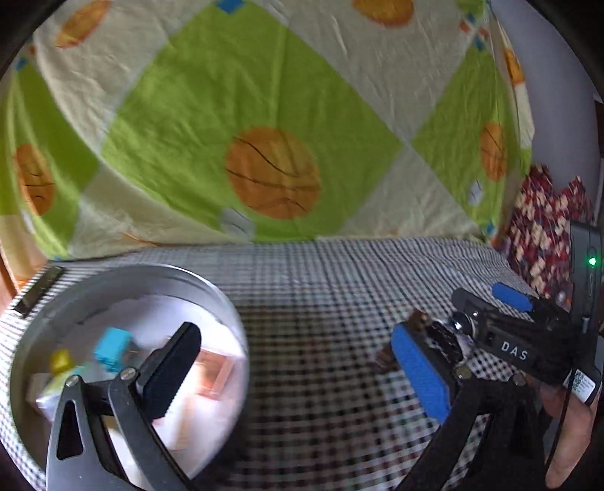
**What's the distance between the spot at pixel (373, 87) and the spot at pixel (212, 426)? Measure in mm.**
489

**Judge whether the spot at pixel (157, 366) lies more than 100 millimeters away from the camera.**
no

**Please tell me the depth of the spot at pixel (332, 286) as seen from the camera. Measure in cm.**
33.0

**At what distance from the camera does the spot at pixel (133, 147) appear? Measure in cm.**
26.8

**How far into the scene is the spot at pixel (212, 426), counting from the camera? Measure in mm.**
143

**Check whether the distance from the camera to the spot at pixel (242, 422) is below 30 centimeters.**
yes

